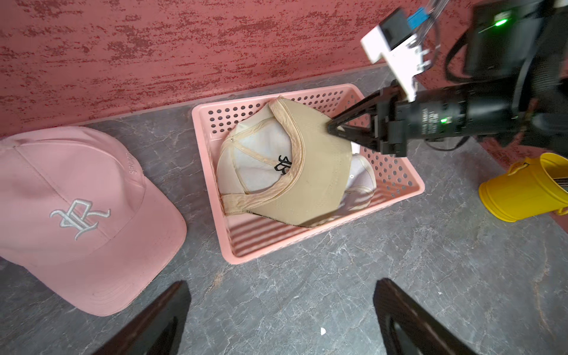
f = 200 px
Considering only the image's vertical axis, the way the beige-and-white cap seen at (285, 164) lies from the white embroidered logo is up.
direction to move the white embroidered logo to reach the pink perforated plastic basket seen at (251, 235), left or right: right
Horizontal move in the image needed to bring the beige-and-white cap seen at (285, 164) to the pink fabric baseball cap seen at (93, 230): left.
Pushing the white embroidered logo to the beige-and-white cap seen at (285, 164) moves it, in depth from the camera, farther
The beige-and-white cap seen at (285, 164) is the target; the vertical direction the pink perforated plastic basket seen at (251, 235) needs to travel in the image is up.
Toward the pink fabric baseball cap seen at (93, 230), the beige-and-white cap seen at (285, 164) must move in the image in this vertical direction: down.
